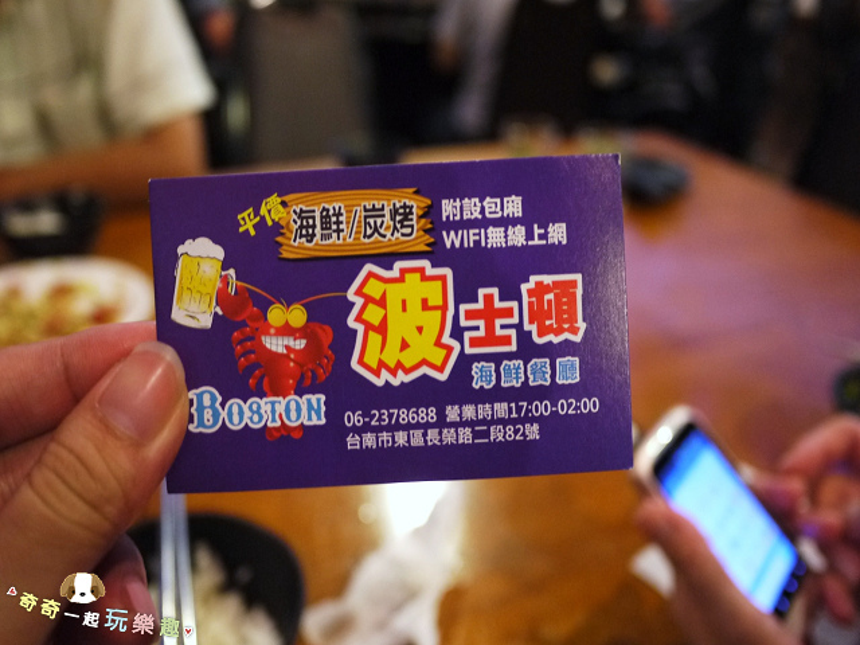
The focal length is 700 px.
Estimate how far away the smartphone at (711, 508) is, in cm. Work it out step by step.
Edge pixels: (652, 428), (799, 588)
Actual size parallel to the image plane ≈ 12.5 cm
Size in pixels = √((799 - 652)² + (588 - 428)²) = 217 px
Depth = focal length × actual size / size in pixels = 700 × 12.5 / 217 = 40.3 cm
